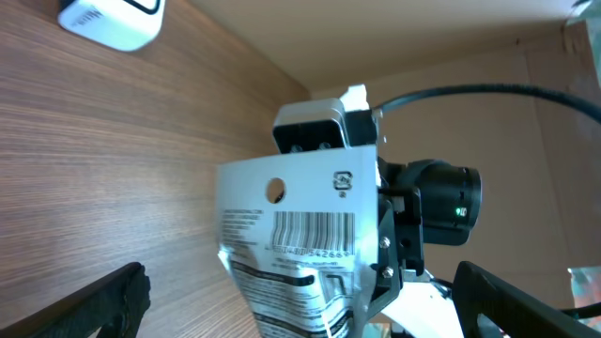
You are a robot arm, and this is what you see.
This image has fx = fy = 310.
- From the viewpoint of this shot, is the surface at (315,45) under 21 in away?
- No.
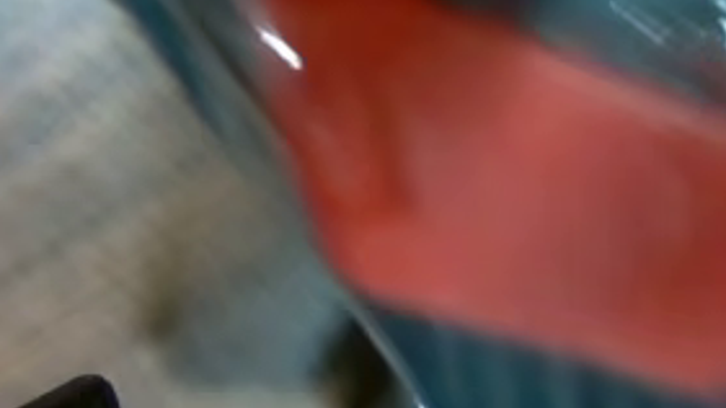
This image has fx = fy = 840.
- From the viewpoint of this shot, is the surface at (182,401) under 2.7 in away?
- No.
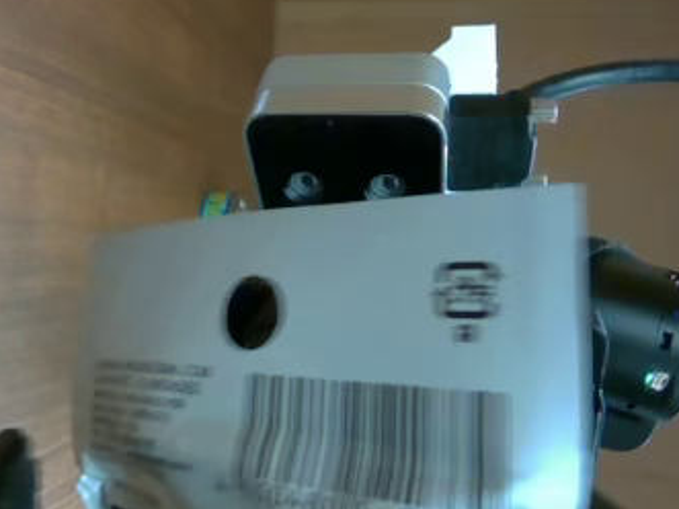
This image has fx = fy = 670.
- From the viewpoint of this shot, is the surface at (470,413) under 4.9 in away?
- Yes.
